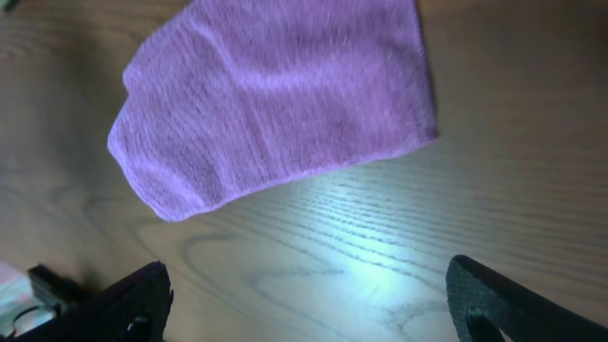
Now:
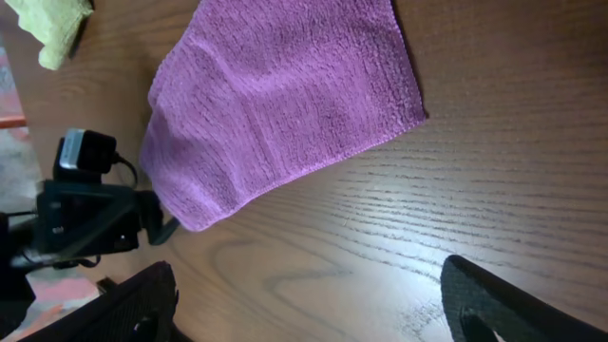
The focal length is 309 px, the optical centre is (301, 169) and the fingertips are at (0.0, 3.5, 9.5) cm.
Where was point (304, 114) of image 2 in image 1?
[311, 118]
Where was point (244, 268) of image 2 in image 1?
[223, 262]
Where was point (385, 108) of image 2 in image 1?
[403, 126]
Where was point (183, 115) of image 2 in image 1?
[172, 103]
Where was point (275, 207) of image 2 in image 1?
[264, 205]
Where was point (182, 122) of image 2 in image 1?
[170, 109]
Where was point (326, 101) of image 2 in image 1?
[337, 109]
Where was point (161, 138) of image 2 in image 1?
[140, 124]
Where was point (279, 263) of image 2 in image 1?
[264, 259]
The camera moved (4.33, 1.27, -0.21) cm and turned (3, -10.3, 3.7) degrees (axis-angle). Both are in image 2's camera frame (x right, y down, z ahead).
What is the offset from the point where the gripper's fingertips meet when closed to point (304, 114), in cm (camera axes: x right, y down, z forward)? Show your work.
Same point in image 1: (311, 118)
Lens distortion: small
Without the rotation = (311, 118) rotated by (-3, 10.3, -3.7) degrees = (364, 131)
Disparity in x = 364 − 304 = 60 px
Pixels from centre = 364 − 301 = 63 px
Depth = (focal length × move right − pixels from centre × move ahead) / disparity = (309 × 4.33 − 63 × (-0.21)) / 60 = (1337.97 − (-13.23)) / 60 = 1351.2 / 60 = 22.5 cm
Right of the camera = (x − centre x) × depth / focal length = (304 − 301) × 22.5 / 309 = 0.2 cm
Down from the camera = (y − centre y) × depth / focal length = (114 − 169) × 22.5 / 309 = -4.0 cm
From the fingertips = (right, down, depth) − fingertips = (0.2, -4.0, 22.5) − (0.0, 3.5, 9.5) = (0.2, -7.5, 13.0) cm
Would closing now pinch that exact spot? no
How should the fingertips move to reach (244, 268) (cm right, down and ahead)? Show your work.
Same point in image 1: (223, 262)
Lens distortion: small
Without the rotation = (223, 262) rotated by (-3, 10.3, -3.7) degrees = (286, 280)
Disparity in x = 286 − 244 = 42 px
Pixels from centre = 286 − 301 = -15 px
Depth = (focal length × move right − pixels from centre × move ahead) / disparity = (309 × 4.33 − (-15) × (-0.21)) / 42 = (1337.97 − 3.15) / 42 = 1334.82 / 42 = 31.8 cm
Right of the camera = (x − centre x) × depth / focal length = (244 − 301) × 31.8 / 309 = -5.9 cm
Down from the camera = (y − centre y) × depth / focal length = (268 − 169) × 31.8 / 309 = 10.2 cm
From the fingertips = (right, down, depth) − fingertips = (-5.9, 10.2, 31.8) − (0.0, 3.5, 9.5) = (-5.9, 6.7, 22.3) cm
Would closing now pinch that exact spot? no
